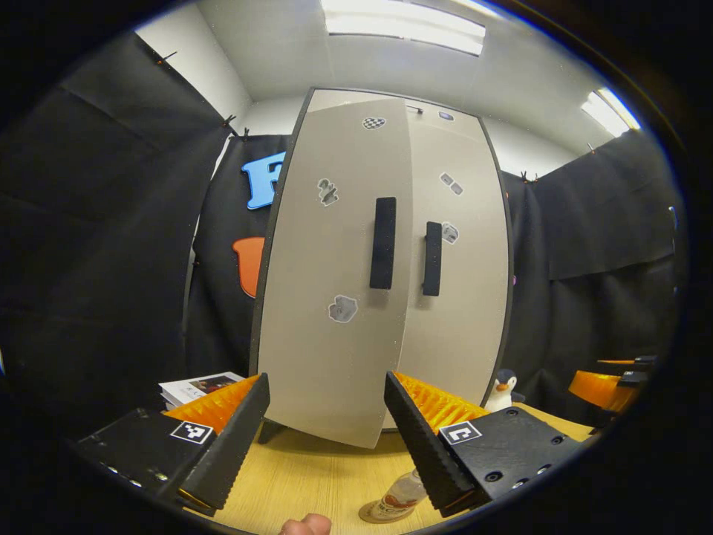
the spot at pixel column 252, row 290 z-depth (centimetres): 94.8
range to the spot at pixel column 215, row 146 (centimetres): 90.0
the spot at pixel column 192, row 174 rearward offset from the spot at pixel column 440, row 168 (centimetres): 35.1
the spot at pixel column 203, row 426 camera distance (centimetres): 6.1
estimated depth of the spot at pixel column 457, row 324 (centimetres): 40.2
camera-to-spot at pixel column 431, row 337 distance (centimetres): 39.5
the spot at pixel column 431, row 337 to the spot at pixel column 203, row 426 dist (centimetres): 39.4
